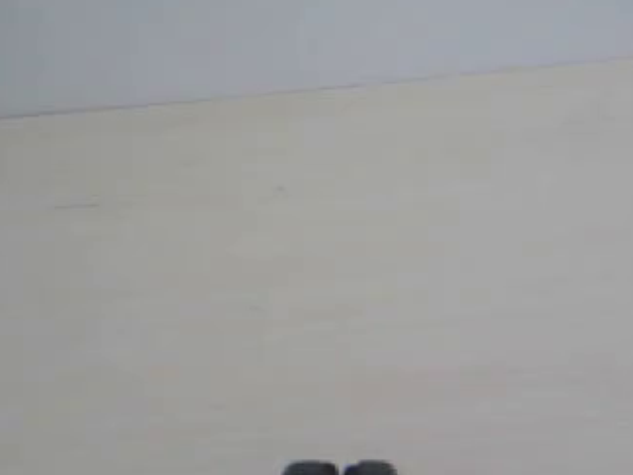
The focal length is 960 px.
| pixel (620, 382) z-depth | 406 mm |
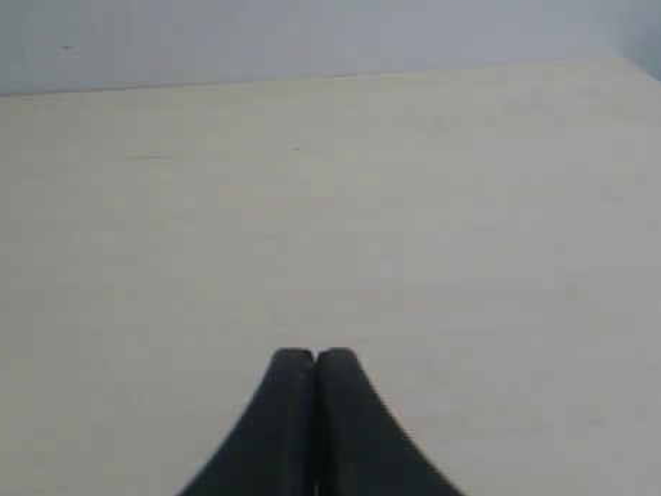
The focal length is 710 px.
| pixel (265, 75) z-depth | 700 mm |
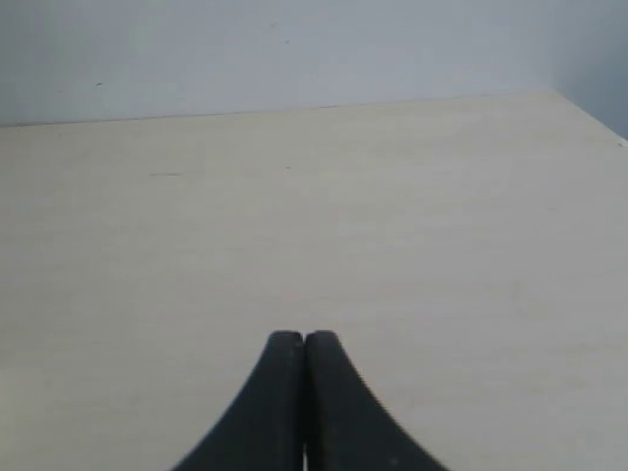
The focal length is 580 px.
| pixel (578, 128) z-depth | 645 mm |
